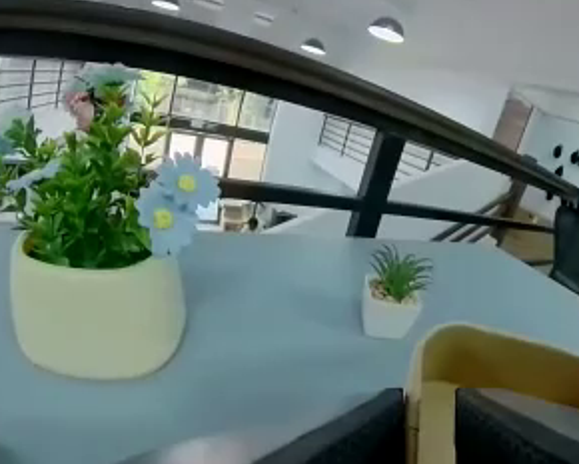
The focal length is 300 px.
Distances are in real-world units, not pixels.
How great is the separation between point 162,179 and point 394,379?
0.718ft

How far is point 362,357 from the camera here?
25.2 cm

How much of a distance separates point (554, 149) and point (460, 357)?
5592 mm

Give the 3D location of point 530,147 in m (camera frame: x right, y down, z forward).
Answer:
(3.894, -1.553, 3.888)

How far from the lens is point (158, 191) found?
0.537 ft

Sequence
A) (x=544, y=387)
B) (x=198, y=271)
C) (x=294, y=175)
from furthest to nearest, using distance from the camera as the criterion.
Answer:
(x=294, y=175)
(x=198, y=271)
(x=544, y=387)

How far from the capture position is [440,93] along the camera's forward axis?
407.2cm

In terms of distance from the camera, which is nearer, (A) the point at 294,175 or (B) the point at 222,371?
(B) the point at 222,371

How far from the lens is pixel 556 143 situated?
3.538m

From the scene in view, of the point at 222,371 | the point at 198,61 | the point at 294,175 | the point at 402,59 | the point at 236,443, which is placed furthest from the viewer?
the point at 294,175

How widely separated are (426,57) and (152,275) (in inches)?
211.57

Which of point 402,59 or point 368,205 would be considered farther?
point 402,59

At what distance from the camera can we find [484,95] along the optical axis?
3.341 m

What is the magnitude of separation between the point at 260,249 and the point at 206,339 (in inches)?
7.05

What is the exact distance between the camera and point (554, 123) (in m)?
3.539

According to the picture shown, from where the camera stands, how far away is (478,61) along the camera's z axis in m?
3.287

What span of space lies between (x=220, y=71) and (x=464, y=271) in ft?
1.682

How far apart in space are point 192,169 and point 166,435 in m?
0.153

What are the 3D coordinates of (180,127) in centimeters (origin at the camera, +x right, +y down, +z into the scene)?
(-223.9, -203.0, 628.2)

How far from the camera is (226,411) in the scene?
19.3 centimetres

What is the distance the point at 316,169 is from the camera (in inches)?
256.50

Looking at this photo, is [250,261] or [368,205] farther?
[368,205]

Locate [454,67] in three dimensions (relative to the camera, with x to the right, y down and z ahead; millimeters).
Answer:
(2204, -2519, 3688)
